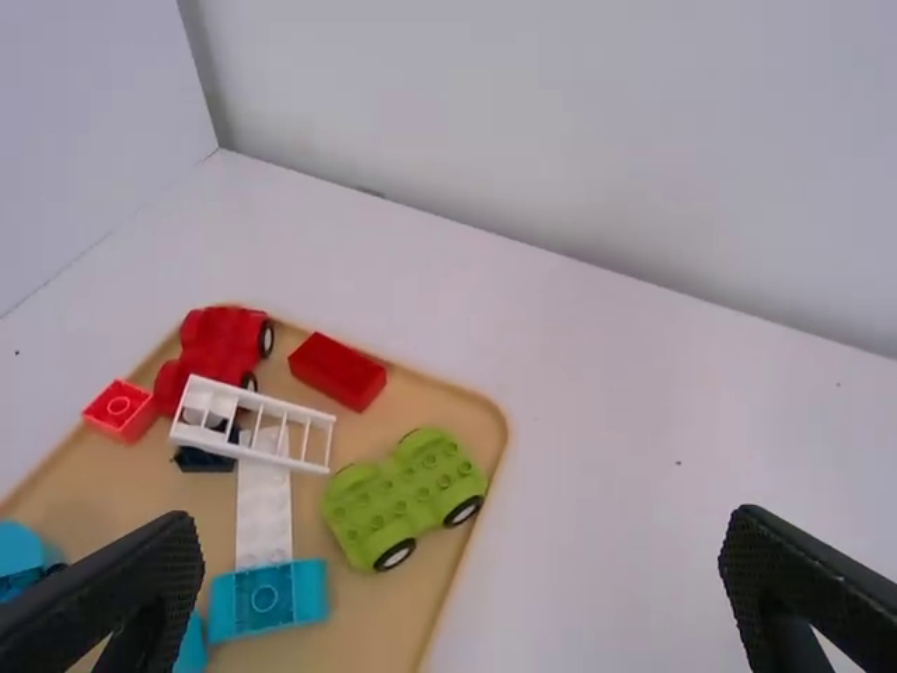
<question>What move in the plane normal to the approach direction makes the tool tip face the light-blue block head-on?
1. left by 8.8 cm, up by 17.7 cm
2. left by 8.8 cm, down by 17.7 cm
3. right by 8.8 cm, down by 17.7 cm
4. right by 8.8 cm, up by 17.7 cm</question>
<answer>2</answer>
<question>What left/right and up/down correction puts the wooden tray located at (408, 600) dead ahead of the jaws?
1. left by 3.1 cm, up by 20.0 cm
2. right by 3.1 cm, up by 20.0 cm
3. left by 3.1 cm, down by 20.0 cm
4. right by 3.1 cm, down by 20.0 cm</question>
<answer>3</answer>
<question>how far is the white ladder in front of gripper along the direction its pointing
1. 23.0 cm
2. 60.7 cm
3. 37.4 cm</question>
<answer>1</answer>
<question>From the fingertips, how far forward (along the gripper axis) is the wooden tray?
1. 9.4 cm
2. 14.7 cm</question>
<answer>2</answer>
<question>Is the target, the white ladder, left or right of where the fingers are?
1. left
2. right</question>
<answer>1</answer>
<question>Along the approach vector, what's the offset from the TCP to the light-blue block?
1. 54.6 cm
2. 26.8 cm
3. 111.2 cm
4. 13.2 cm</question>
<answer>4</answer>
